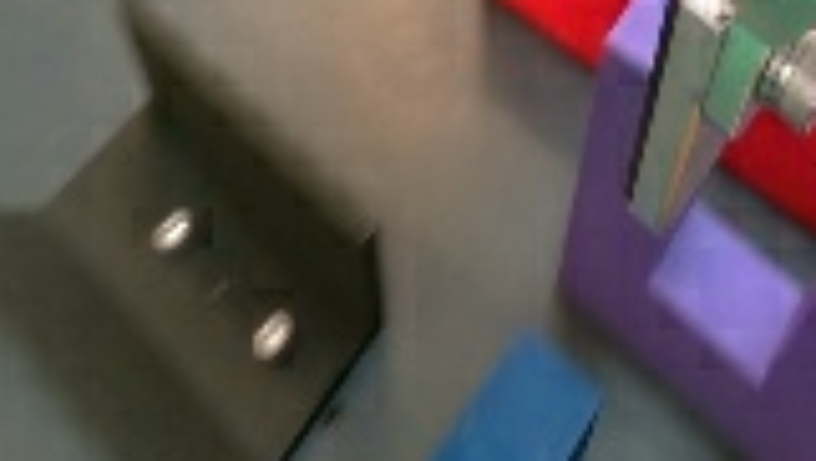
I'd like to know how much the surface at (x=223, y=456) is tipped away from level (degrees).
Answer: 53°
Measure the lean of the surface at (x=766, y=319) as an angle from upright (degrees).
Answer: 89°
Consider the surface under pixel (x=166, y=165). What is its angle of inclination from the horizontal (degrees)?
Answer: 0°
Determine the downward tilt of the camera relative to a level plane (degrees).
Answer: 60°
